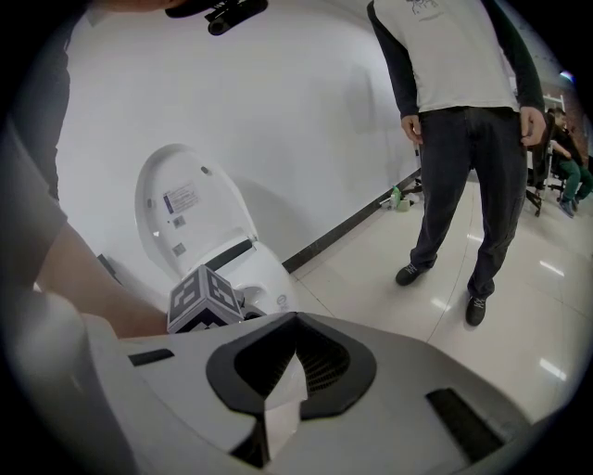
> distance from the raised white toilet lid seen at column 184, row 209 to the spot at column 360, row 276?
0.985 m.
> From this vantage point, how far off is the raised white toilet lid seen at column 184, row 209?
0.471 m.
> Quick one: the spot at column 265, row 163 nearer the lens than the spot at column 196, row 147?
Nope.
> What's the camera's distance to the spot at column 209, row 183?
0.501 m.
> The spot at column 209, row 183 to the spot at column 265, row 163, how far?
0.398 m.
> I want to know how far the spot at column 308, row 254 is from the camera.
1.133 m.
> Measured from the camera, is the spot at column 360, row 276 farther than the spot at column 232, row 139?
Yep.
